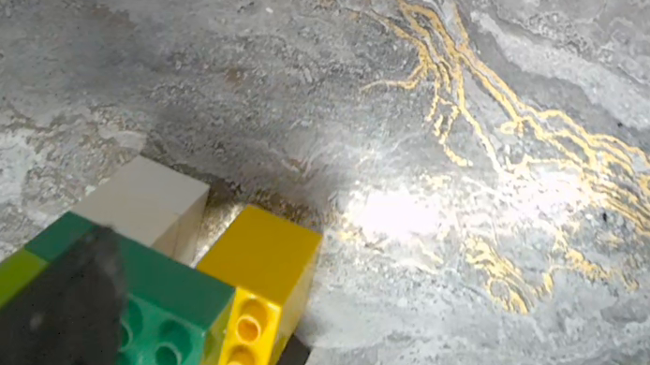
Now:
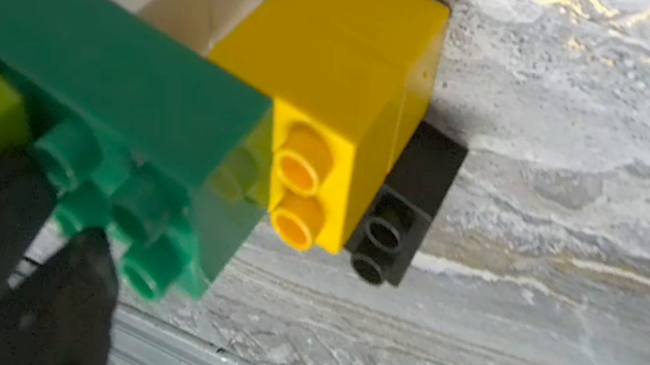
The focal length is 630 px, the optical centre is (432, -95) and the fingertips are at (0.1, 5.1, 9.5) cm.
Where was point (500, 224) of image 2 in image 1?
out of view
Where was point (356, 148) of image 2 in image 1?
[280, 311]
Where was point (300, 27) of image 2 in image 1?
[245, 247]
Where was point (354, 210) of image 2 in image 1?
[272, 360]
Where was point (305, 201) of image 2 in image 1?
[247, 353]
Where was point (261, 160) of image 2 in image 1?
[217, 337]
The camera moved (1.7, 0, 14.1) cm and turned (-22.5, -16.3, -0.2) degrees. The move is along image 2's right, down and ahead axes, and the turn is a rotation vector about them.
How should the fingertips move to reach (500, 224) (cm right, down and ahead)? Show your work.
Match in image 1: out of view, so can't triangulate
Depth ≈ 15.4 cm
Right of the camera ≈ 1.7 cm
Down from the camera ≈ 7.3 cm
Offset = (right, down, depth) - fingertips = (1.7, 7.3, 15.4) - (0.1, 5.1, 9.5) = (1.6, 2.2, 5.9) cm
Would the fingertips close on that exact spot? no
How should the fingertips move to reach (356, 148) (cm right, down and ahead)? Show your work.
Match in image 1: (280, 311)
Lens distortion: small, but non-square pixels can throw off triangulation
Depth ≈ 10.4 cm
Right of the camera ≈ -1.3 cm
Down from the camera ≈ 3.7 cm
Offset = (right, down, depth) - fingertips = (-1.3, 3.7, 10.4) - (0.1, 5.1, 9.5) = (-1.4, -1.4, 0.9) cm
Would the fingertips close on that exact spot? maybe
